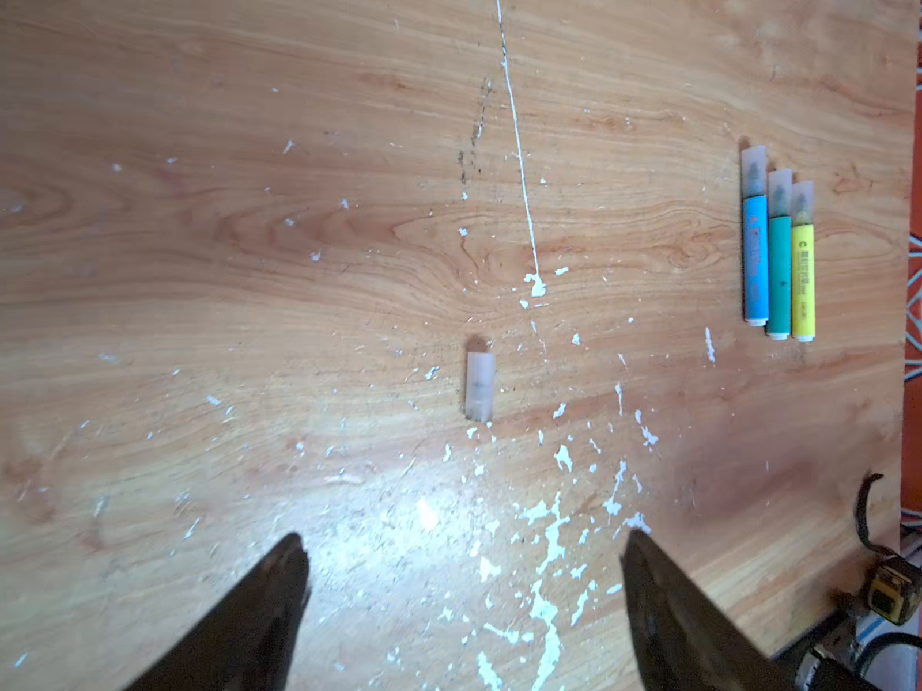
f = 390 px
Relative to the blue pen at x=755, y=159, the gripper is on the left.
In image coordinates, the gripper lies on the following side of the yellow pen at x=804, y=188: left.
